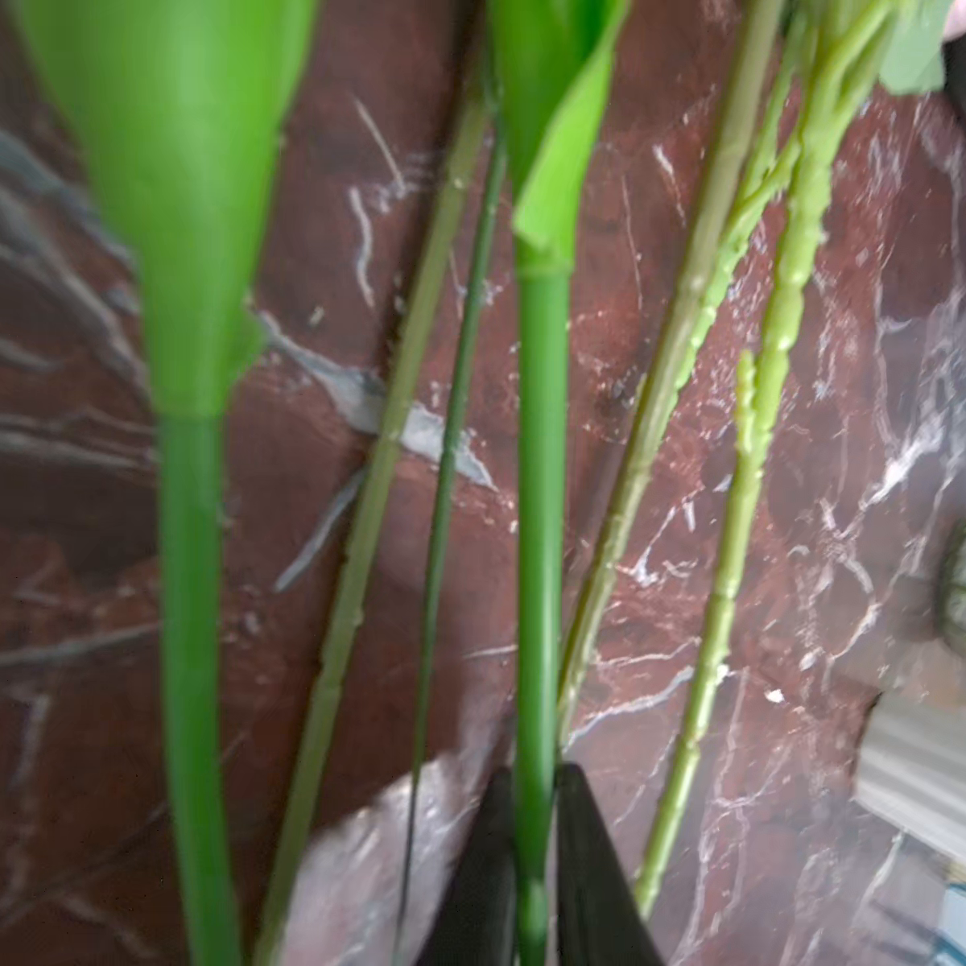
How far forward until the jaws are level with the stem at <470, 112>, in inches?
1.4 inches
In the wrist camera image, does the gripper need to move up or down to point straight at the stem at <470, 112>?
Up
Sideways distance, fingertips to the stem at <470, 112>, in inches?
0.4 inches left
